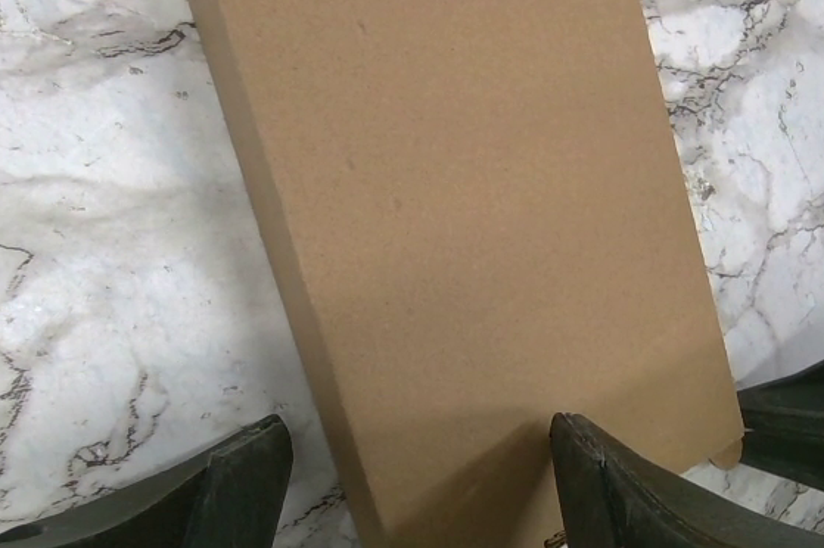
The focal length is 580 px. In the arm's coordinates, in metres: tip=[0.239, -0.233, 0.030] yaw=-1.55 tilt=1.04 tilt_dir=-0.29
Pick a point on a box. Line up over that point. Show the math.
Box: at (460, 159)
Where the gripper would land: (419, 427)
Offset right in the picture: about 0.005 m
Offset up in the picture: about 0.068 m
Picture right, in the arm's axes = (cos(yaw), sin(yaw)) = (cos(-1.55), sin(-1.55)) = (0.021, -1.000)
Picture up, in the arm's axes = (-sin(yaw), cos(yaw)) = (1.000, 0.021)
Move = offset right * picture right + offset up * picture up = 0.005 * (0.021, -1.000) + 0.068 * (1.000, 0.021) = (0.068, -0.004) m
Goal = tip + move = (0.239, -0.233) + (0.068, -0.004) = (0.307, -0.237) m
Length of the move = sqrt(0.068^2 + (-0.004)^2) = 0.068 m
Lined up before the move (within 0.02 m)? 0.068 >= 0.02, so no
